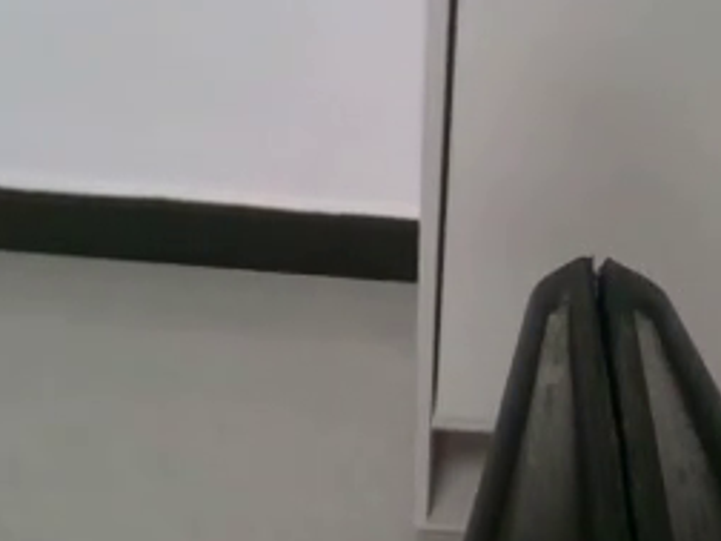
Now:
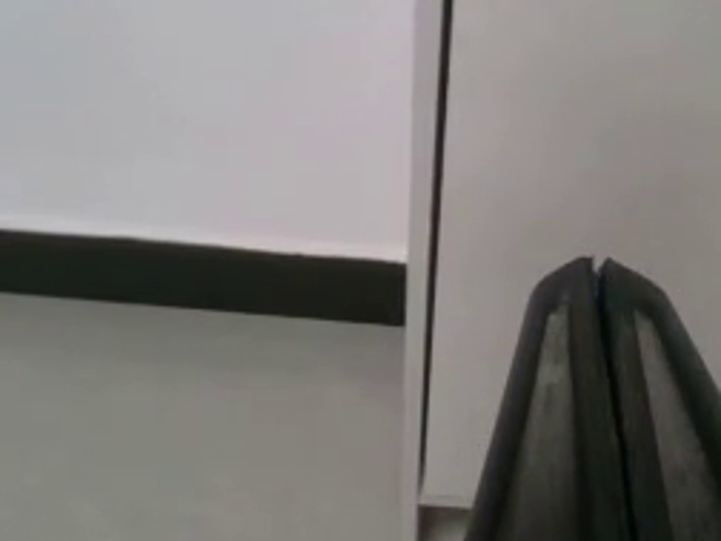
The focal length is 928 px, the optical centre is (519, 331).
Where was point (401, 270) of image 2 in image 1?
[414, 230]
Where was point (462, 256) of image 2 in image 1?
[476, 176]
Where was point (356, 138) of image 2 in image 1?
[370, 99]
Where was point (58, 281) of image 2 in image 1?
[88, 241]
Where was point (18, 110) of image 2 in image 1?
[52, 74]
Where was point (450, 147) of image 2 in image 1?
[466, 71]
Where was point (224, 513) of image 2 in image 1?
[249, 453]
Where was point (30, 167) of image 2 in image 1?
[62, 130]
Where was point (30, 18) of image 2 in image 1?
out of view
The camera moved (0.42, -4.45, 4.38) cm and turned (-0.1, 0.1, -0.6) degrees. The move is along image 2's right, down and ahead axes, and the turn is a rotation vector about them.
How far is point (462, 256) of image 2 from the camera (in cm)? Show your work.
In image 1: (476, 176)
Lens distortion: small
Corrected for the turn = (476, 176) rotated by (0.1, -0.1, 0.6) degrees = (476, 174)
Disparity in y = 174 - 256 = -82 px
Pixels from centre = 174 - 331 = -157 px
Depth = (focal length * move down - pixels from centre * move ahead) / disparity = (928 * (-4.45) - (-157) * 4.38) / (-82) = (-4129.6 - (-687.66)) / (-82) = -3441.94 / (-82) = 42.0 cm
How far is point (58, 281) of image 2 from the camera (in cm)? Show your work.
In image 1: (88, 241)
Lens distortion: small
Corrected for the turn = (88, 241) rotated by (0.1, -0.1, 0.6) degrees = (87, 235)
Disparity in y = 235 - 281 = -46 px
Pixels from centre = 235 - 331 = -96 px
Depth = (focal length * move down - pixels from centre * move ahead) / disparity = (928 * (-4.45) - (-96) * 4.38) / (-46) = (-4129.6 - (-420.48)) / (-46) = -3709.12 / (-46) = 80.6 cm
